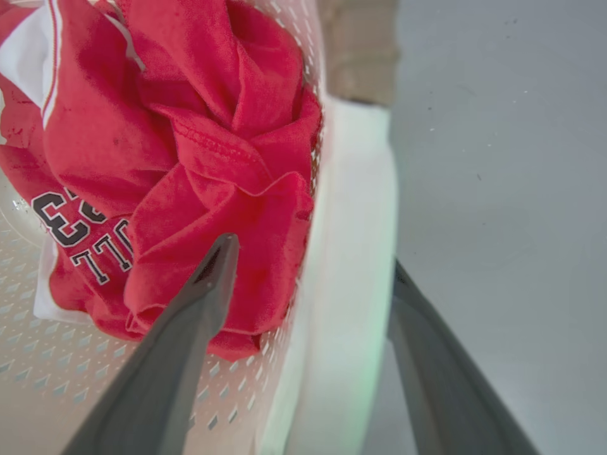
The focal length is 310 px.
the jersey @ (x=205, y=157) observed depth (mm)	137
camera depth of the spot at (x=528, y=375) (mm)	237
range the jersey @ (x=205, y=157) to the spot at (x=470, y=304) (mm)	205
farther of the spot at (x=99, y=48) and the spot at (x=470, y=304)	spot at (x=470, y=304)
the spot at (x=583, y=108) / the spot at (x=99, y=48) distance (mm)	260
